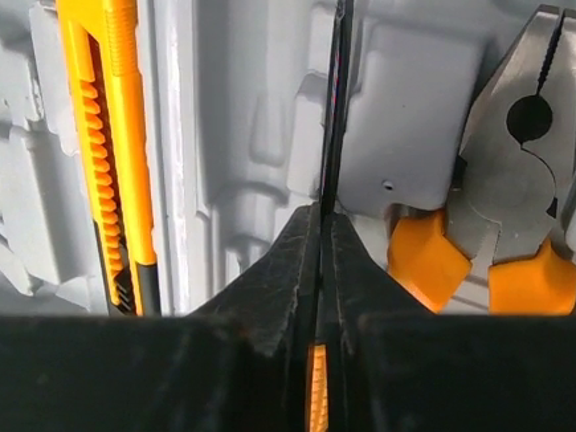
left or right the pliers at x=498, y=225 - right
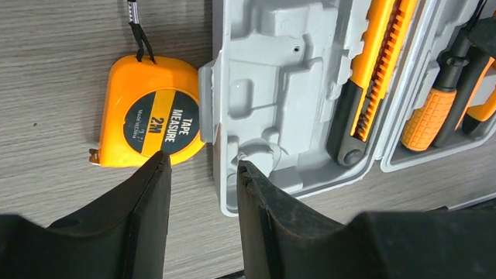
left or right the yellow tape measure at x=151, y=98 - left
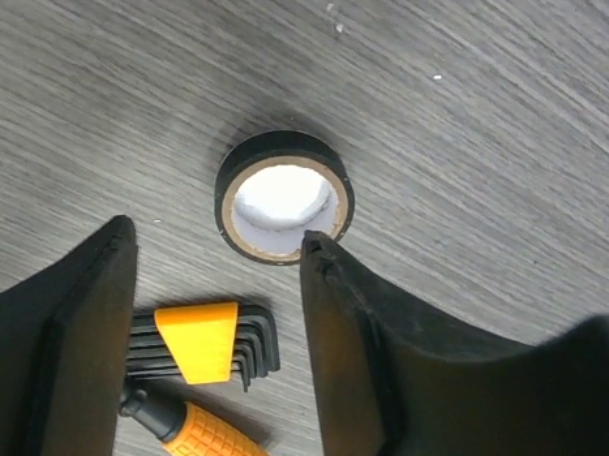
left or right the small black tape roll at x=261, y=236 - right
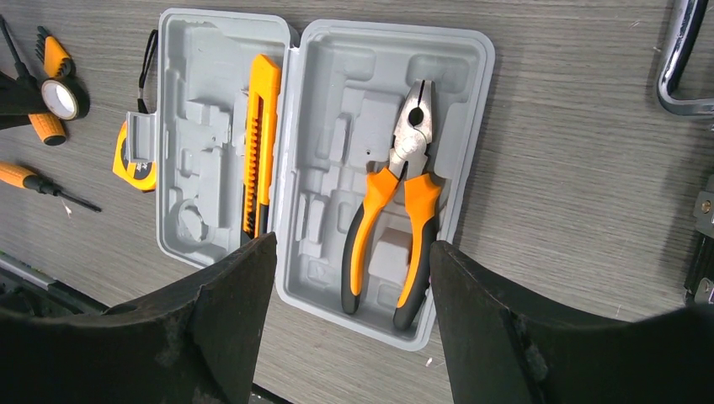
left or right the pliers at x=412, y=128 - right
